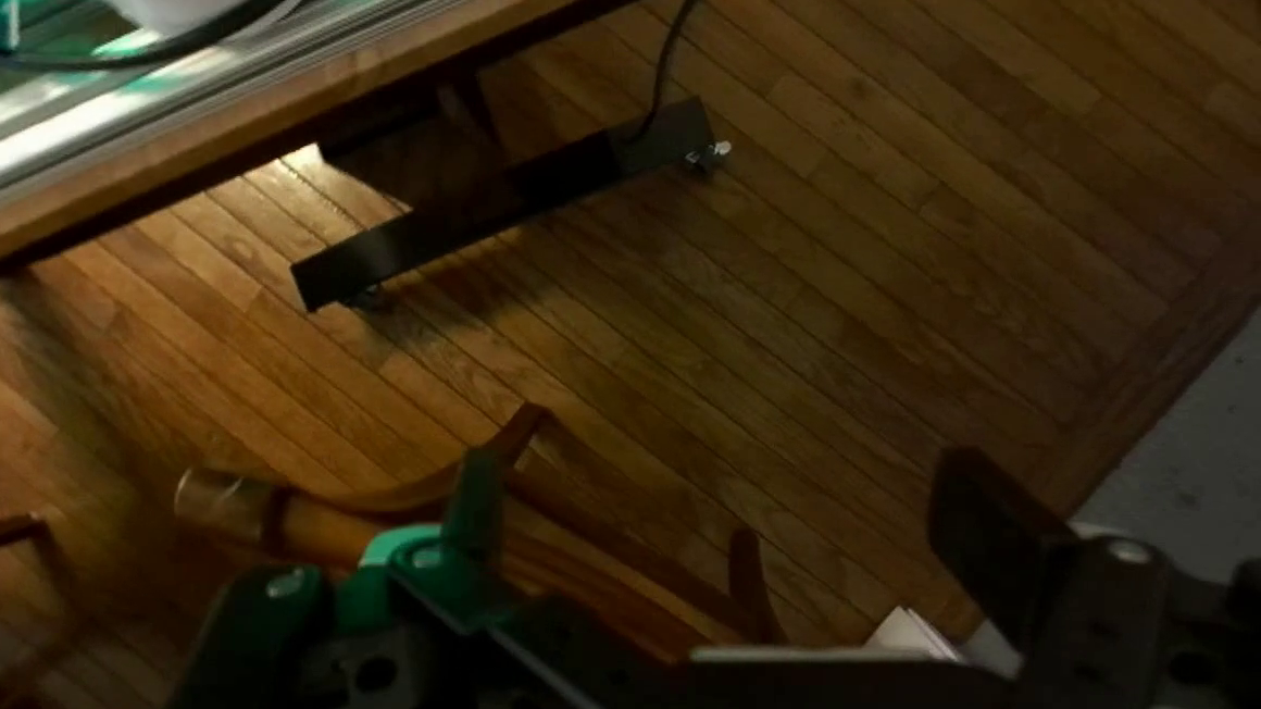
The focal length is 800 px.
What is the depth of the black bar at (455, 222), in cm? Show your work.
Actual span ~ 63.7 cm
Opposite edges: (299, 289), (707, 117)
Span in pixels = sqrt((707 - 299)**2 + (289 - 117)**2) = 443 px
Depth = focal length * actual span / span in pixels = 800 * 63.7 / 443 = 115.0 cm
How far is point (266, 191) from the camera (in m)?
1.288
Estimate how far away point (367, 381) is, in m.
1.299
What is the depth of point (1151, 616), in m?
0.094
